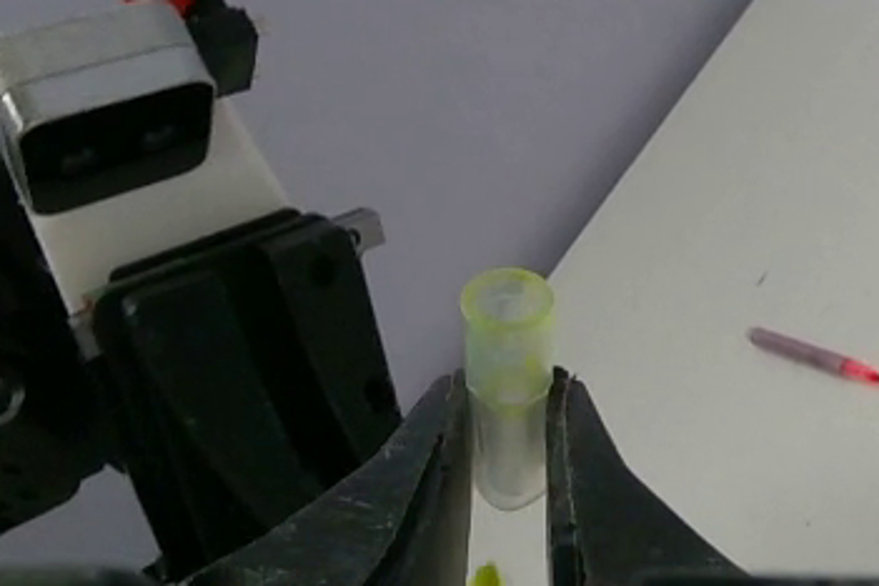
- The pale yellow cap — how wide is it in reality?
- About 11 mm
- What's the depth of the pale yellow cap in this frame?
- About 132 mm
